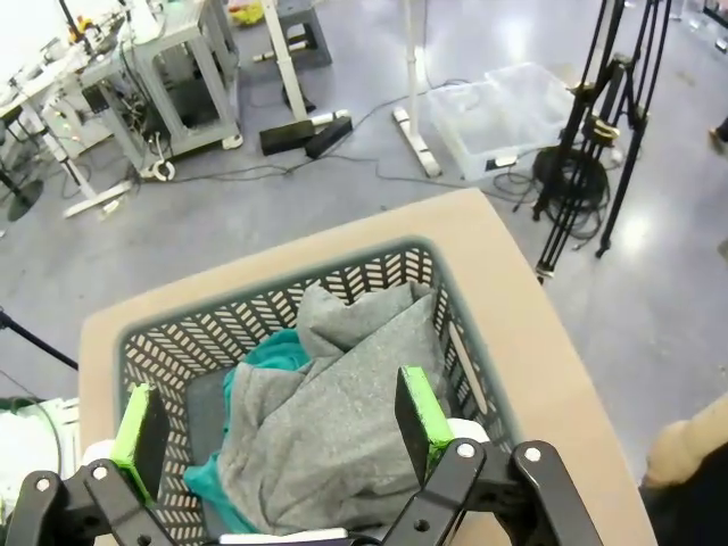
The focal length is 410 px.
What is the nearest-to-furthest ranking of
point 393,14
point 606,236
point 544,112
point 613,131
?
point 613,131 < point 606,236 < point 544,112 < point 393,14

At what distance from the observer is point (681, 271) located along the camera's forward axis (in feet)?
3.724

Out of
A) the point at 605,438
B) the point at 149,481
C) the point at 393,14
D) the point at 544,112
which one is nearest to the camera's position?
the point at 149,481

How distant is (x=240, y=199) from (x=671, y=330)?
5.450 feet

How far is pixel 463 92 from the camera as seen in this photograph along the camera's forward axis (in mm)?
1503

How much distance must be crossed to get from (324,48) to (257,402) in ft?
6.911

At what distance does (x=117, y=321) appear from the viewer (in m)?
0.465

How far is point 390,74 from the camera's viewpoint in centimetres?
188.7

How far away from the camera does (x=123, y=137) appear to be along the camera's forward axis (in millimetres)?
1594

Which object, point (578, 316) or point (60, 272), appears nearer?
point (578, 316)

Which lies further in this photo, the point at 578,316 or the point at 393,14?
the point at 393,14

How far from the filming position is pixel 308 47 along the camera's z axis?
6.566ft

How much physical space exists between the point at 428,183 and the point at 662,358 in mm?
1018

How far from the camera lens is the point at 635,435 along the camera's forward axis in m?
0.929

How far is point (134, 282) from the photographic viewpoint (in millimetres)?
1478

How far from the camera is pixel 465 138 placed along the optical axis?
1531 mm

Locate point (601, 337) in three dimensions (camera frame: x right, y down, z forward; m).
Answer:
(0.712, 0.163, 1.086)

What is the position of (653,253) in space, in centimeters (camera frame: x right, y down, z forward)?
(101.4, -10.5, 118.8)

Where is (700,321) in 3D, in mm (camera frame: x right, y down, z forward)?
(1122, 128, 1039)

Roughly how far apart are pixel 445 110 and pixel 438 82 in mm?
443

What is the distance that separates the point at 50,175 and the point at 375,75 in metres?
2.160

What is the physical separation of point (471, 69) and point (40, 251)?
247.5 cm

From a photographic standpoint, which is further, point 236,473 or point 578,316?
point 578,316
